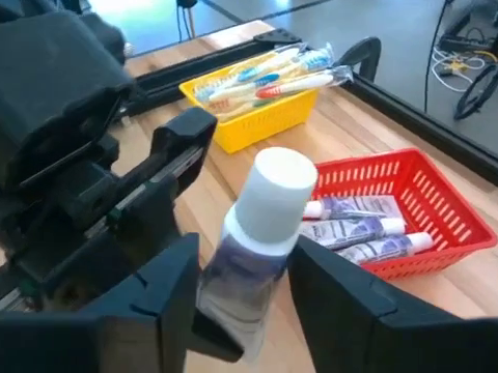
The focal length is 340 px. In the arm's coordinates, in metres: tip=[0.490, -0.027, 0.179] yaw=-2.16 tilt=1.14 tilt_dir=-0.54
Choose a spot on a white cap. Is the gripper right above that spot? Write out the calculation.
White cap: pixel (277, 181)
Going straight down, the gripper lands at: (249, 245)
Offset right in the picture ≈ 0.008 m
Offset up in the picture ≈ -0.003 m
Picture right, in the arm's axes = (cos(yaw), sin(yaw)) = (cos(-2.16), sin(-2.16)) = (-0.556, -0.831)
Picture up, in the arm's axes = (-sin(yaw), cos(yaw)) = (0.831, -0.556)
Move = offset right × picture right + offset up × picture up = 0.008 × (-0.556, -0.831) + (-0.003) × (0.831, -0.556) = (-0.007, -0.005) m
Goal = tip + move = (0.490, -0.027) + (-0.007, -0.005) = (0.483, -0.032) m
Distance to move = √((-0.007)² + (-0.005)²) = 0.009 m
Lined up (within 0.02 m)? 0.009 < 0.02, so yes
